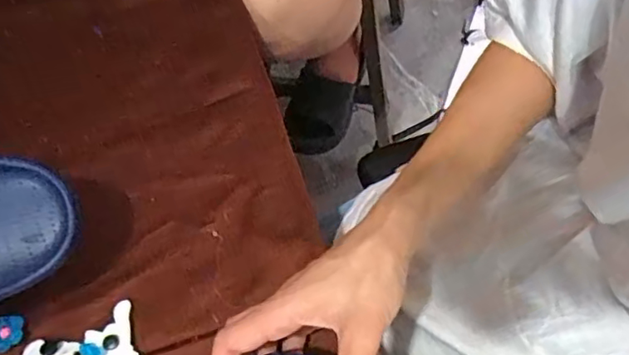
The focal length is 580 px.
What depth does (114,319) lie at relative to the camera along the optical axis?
1.363 ft

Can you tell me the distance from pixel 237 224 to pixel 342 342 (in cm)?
16.3

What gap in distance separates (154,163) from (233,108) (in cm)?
7.8

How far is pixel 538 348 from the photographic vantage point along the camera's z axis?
0.410 meters

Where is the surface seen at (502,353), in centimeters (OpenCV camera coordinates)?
(14.2, 13.3, 42.9)

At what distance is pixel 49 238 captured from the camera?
39.6 centimetres

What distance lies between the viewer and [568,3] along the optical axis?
34.6 cm

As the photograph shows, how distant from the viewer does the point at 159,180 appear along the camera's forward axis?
473 millimetres

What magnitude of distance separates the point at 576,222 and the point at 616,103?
4.55 inches

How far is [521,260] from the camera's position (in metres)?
0.444

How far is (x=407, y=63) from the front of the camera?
4.380ft

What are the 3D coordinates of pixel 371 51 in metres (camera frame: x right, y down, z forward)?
(0.100, -0.219, 1.015)

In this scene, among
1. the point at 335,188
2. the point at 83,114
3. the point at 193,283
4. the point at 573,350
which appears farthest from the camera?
the point at 335,188

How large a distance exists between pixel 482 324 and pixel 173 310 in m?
0.235

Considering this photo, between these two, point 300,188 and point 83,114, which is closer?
point 300,188

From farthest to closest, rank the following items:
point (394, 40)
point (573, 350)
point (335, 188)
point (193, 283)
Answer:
point (394, 40), point (335, 188), point (193, 283), point (573, 350)

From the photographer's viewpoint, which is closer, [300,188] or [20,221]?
[20,221]

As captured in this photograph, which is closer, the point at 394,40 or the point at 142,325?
the point at 142,325

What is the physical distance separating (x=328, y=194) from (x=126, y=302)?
0.822 metres

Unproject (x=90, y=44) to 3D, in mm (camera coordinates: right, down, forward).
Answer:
(-200, -119, 540)

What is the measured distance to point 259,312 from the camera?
33.4 centimetres

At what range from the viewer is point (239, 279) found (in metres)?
0.432

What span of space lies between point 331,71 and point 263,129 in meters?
0.539
